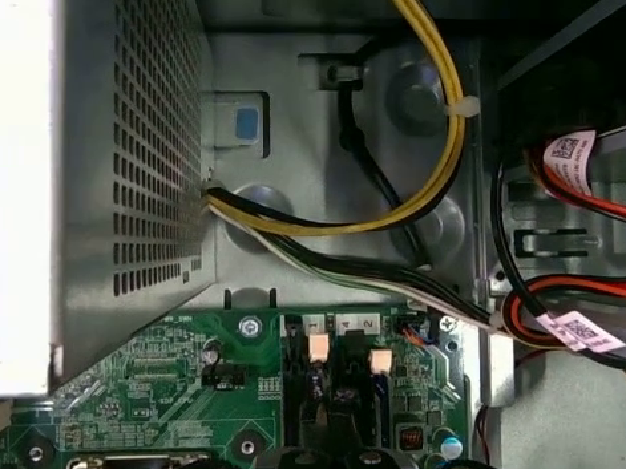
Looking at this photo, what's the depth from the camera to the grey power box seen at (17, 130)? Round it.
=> 5 cm
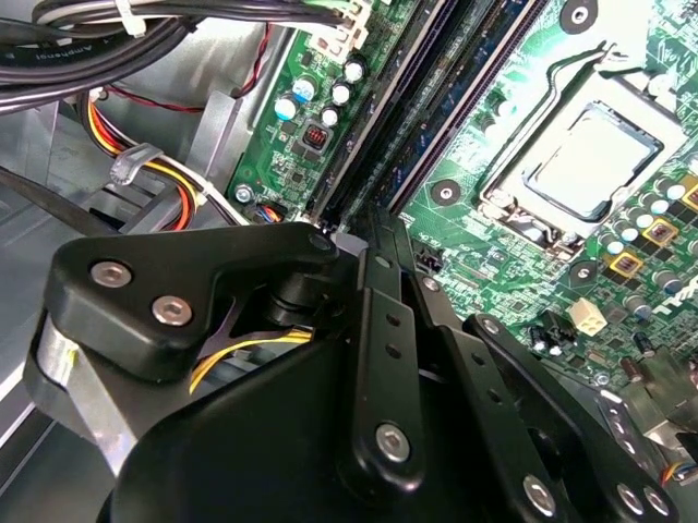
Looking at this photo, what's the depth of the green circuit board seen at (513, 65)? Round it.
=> 15 cm
